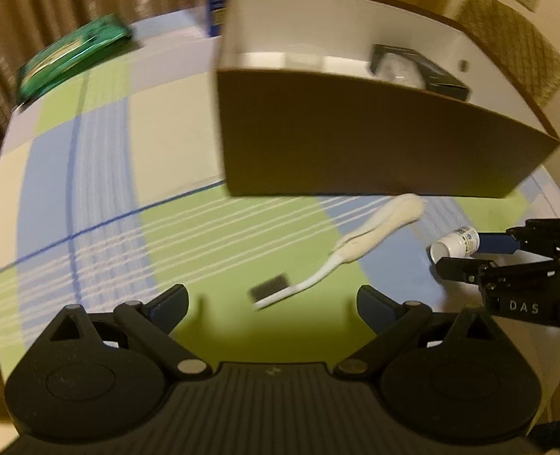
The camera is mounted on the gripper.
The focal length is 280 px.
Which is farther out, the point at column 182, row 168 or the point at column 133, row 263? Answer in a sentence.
Between the point at column 182, row 168 and the point at column 133, row 263, the greater distance from the camera belongs to the point at column 182, row 168.
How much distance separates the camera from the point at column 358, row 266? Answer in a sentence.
The distance from the camera to the point at column 358, row 266 comes out to 210mm.
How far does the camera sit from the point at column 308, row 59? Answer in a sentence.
In camera coordinates, the point at column 308, row 59 has a depth of 328mm.
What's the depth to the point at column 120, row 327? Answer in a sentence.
The depth of the point at column 120, row 327 is 78mm.
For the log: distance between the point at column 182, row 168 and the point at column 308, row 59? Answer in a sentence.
The Euclidean distance from the point at column 182, row 168 to the point at column 308, row 59 measures 237mm.
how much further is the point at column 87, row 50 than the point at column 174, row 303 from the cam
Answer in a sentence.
With the point at column 174, row 303 set to zero depth, the point at column 87, row 50 sits at 147mm.
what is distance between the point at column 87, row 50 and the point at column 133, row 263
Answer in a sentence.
Measured in 3D, the distance from the point at column 87, row 50 to the point at column 133, row 263 is 333mm.
